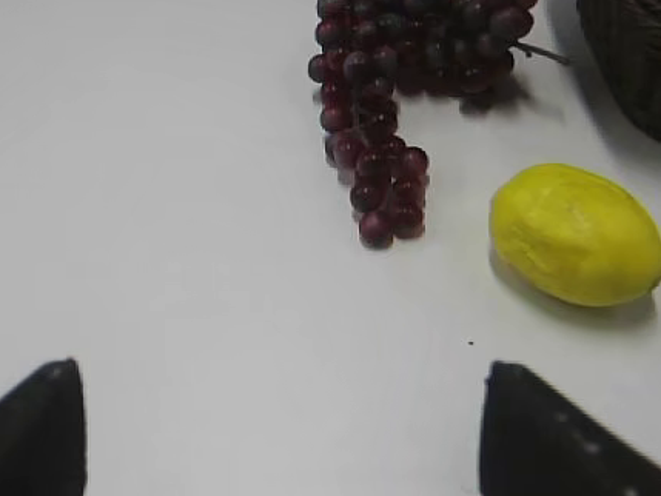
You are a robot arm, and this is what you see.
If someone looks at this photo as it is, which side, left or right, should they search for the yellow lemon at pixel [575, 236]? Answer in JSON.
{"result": "right"}
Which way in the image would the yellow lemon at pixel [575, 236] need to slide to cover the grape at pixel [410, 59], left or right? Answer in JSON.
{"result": "left"}
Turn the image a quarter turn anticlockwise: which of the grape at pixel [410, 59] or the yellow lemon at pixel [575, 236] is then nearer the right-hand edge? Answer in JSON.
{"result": "the yellow lemon"}
